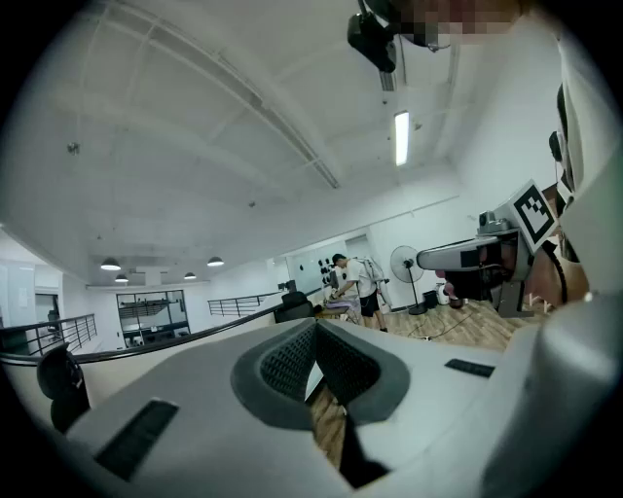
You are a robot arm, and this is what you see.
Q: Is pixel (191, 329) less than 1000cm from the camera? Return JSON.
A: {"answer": true}
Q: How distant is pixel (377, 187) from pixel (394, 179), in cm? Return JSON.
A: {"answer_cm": 47.4}
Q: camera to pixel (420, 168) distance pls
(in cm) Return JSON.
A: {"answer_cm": 285.1}
